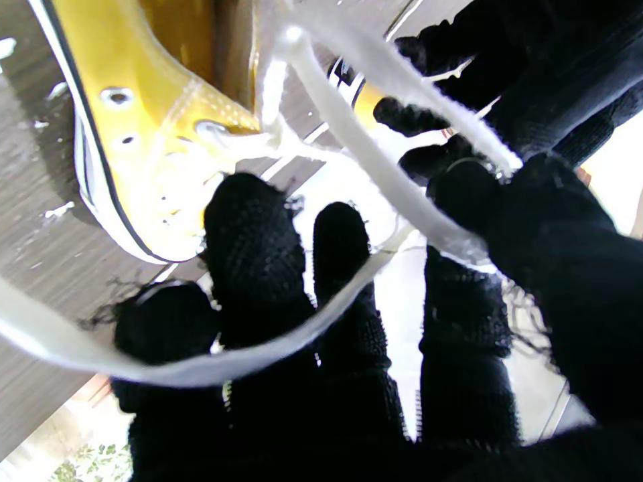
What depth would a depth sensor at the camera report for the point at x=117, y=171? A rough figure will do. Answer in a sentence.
The range from the camera to the point at x=117, y=171 is 141 mm.
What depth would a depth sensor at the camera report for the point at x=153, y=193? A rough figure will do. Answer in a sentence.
The range from the camera to the point at x=153, y=193 is 163 mm.
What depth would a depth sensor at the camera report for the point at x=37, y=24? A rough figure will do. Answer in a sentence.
The range from the camera to the point at x=37, y=24 is 116 mm.
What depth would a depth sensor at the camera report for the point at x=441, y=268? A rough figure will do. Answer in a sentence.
The range from the camera to the point at x=441, y=268 is 111 mm.
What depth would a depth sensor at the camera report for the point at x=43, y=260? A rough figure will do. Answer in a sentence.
The range from the camera to the point at x=43, y=260 is 211 mm.
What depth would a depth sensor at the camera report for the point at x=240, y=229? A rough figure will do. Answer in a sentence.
The range from the camera to the point at x=240, y=229 is 79 mm.
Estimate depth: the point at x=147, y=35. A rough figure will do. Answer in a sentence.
Seen from the camera, the point at x=147, y=35 lies at a depth of 86 mm.
